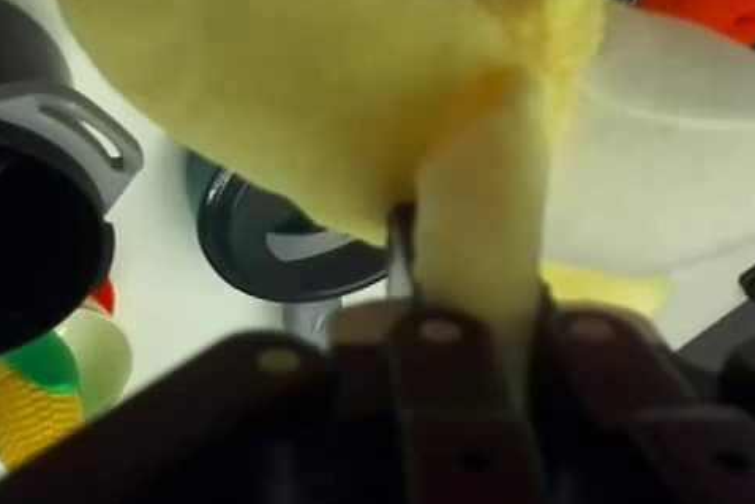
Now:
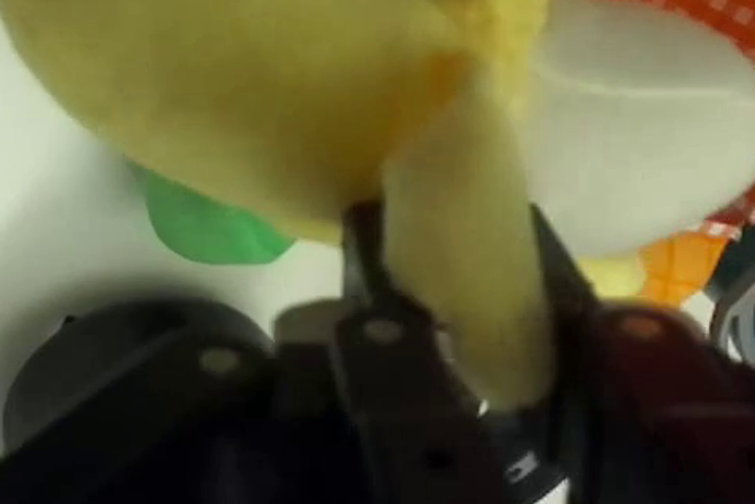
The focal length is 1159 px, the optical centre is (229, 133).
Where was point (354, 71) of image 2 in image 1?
moved
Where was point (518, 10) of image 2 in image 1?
moved
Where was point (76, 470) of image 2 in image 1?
on the gripper
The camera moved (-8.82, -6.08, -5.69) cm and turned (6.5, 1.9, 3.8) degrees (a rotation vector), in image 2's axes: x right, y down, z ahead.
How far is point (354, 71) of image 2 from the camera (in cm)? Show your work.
Same point in image 1: it moved, so can't triangulate
Depth by eye ≈ 15.7 cm
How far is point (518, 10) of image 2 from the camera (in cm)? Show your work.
Same point in image 1: it moved, so can't triangulate
Depth by eye ≈ 15.8 cm
